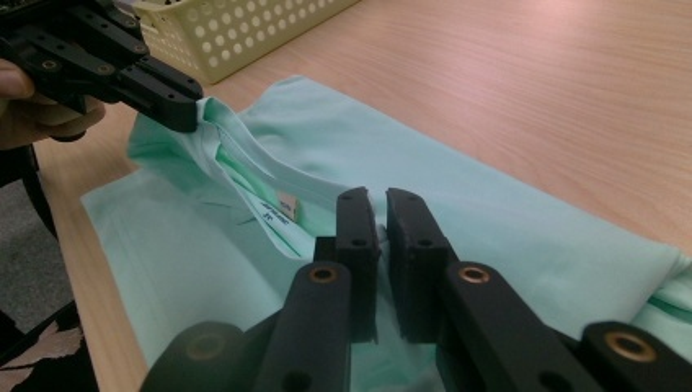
### How far does point <527, 75> sit from point <578, 108>? Answer in millimeters. Tell me briefly.
They're about 52 mm apart.

### i need the depth for point <578, 108>
Answer in millimeters. Tell me briefly.
It's roughly 244 mm from the lens.

### Determine the distance from point <405, 155> to point <655, 231>. Answer in millimeters. Tell me briefly.
Looks like 139 mm.

### I want to know how far point <57, 343> is from point <508, 244>. Answer in millimeters. Tell me briefly.
The distance is about 382 mm.

### Looking at this photo, what's the depth of point <405, 155>? Answer in millimeters. Tell me briefly.
The depth is 242 mm.

### camera to point <119, 309> distance pls
Answer in millimeters. Tell me briefly.
Estimated at 202 mm.

### Please tell me the depth of point <527, 75> as seen from the camera. Answer in millimeters. Tell me briefly.
About 279 mm.

